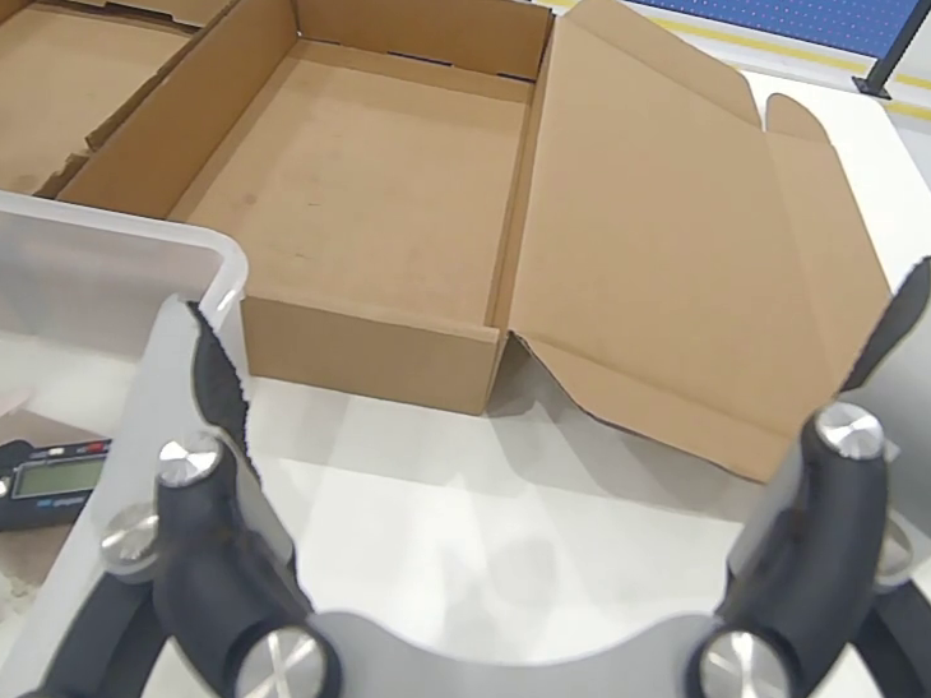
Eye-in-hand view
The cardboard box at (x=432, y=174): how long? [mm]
475 millimeters
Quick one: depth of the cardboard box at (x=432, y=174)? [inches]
16.4 inches
